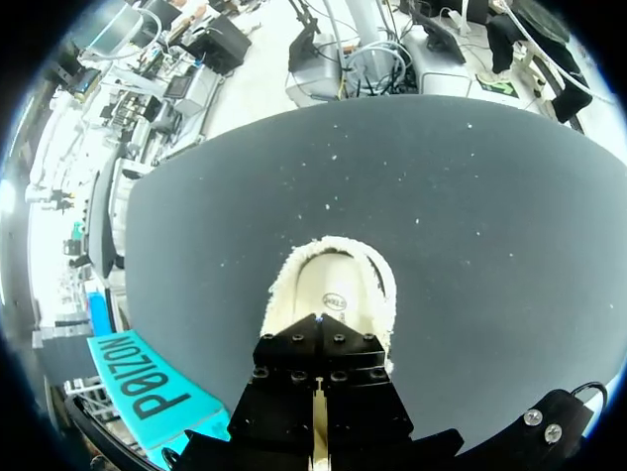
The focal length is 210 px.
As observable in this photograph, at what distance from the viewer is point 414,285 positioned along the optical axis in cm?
13.8

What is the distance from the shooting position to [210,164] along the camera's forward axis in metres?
0.233

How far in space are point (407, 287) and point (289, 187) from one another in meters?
0.128

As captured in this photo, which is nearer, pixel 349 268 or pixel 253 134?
pixel 349 268

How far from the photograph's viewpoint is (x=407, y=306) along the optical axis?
0.138 meters

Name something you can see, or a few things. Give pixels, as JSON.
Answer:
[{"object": "teal shoebox", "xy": [145, 386]}]

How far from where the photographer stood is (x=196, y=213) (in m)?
0.236

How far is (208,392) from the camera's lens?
224 millimetres

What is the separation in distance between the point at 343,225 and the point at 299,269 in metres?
0.056

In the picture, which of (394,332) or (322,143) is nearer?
(394,332)

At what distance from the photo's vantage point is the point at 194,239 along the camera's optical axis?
234 millimetres

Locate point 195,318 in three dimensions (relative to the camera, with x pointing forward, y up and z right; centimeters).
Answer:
(23.0, -10.9, -15.7)

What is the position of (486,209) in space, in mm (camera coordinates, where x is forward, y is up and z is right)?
(118, 21, 131)

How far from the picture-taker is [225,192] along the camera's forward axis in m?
0.216

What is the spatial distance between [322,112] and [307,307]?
172mm

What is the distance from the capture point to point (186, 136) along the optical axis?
137.7 centimetres

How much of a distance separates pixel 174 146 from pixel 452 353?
210.1 centimetres

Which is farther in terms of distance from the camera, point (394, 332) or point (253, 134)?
point (253, 134)
